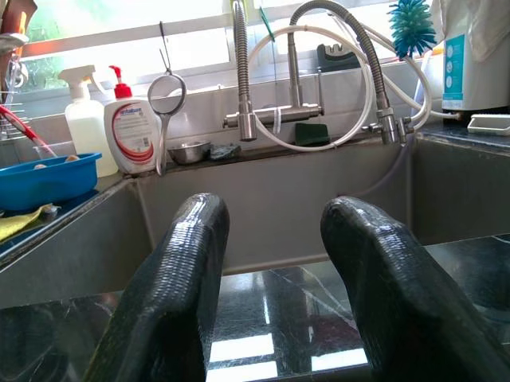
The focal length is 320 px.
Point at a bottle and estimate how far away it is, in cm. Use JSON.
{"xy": [85, 111], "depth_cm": 57.2}
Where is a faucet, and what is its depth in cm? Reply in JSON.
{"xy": [394, 130], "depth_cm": 46.1}
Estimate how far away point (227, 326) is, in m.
0.14
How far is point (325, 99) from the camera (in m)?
0.61
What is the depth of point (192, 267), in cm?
6.3
